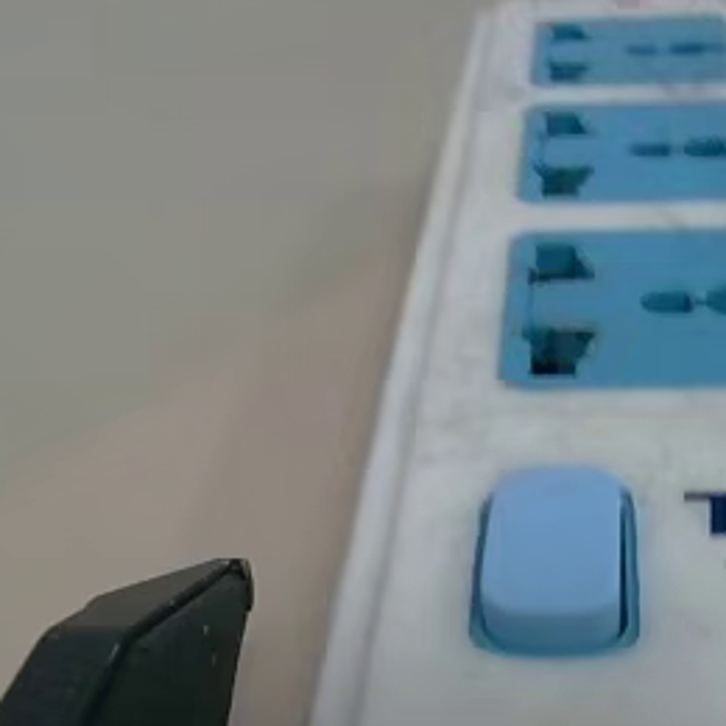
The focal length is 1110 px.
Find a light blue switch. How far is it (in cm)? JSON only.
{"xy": [557, 534], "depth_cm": 8.4}
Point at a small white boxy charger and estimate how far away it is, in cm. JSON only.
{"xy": [702, 696], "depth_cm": 7.5}
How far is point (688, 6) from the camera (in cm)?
19.0
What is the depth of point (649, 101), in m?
0.16
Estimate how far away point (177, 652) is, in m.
0.09
